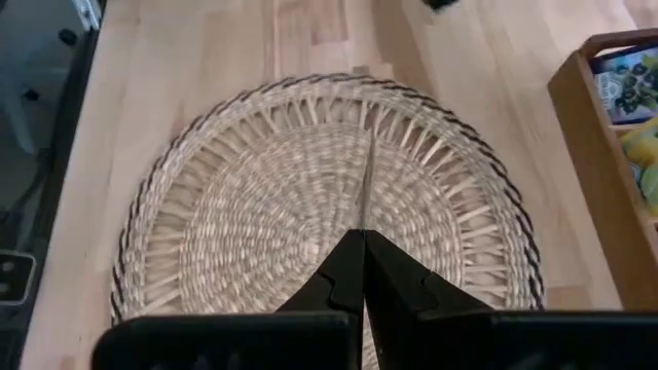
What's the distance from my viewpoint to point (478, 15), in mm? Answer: 385
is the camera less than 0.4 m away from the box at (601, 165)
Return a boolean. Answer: true
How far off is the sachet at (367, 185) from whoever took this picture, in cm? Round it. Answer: 31
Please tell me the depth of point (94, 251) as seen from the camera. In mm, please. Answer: 314
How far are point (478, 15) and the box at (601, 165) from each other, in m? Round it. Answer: 0.22
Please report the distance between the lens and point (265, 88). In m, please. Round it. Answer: 0.37
